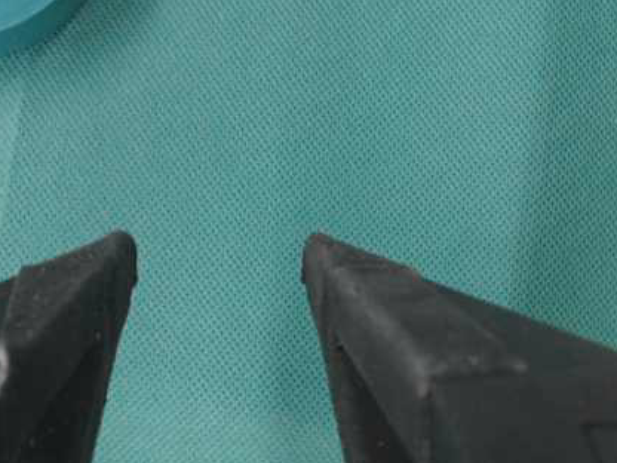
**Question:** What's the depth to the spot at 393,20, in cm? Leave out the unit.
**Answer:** 23.3

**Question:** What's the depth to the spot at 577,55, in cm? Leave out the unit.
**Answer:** 23.8

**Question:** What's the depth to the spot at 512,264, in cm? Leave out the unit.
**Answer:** 23.2

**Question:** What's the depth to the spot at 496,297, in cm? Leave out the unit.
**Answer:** 23.1

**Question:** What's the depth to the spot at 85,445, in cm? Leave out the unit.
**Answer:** 12.8

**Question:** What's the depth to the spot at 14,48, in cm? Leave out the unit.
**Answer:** 21.3

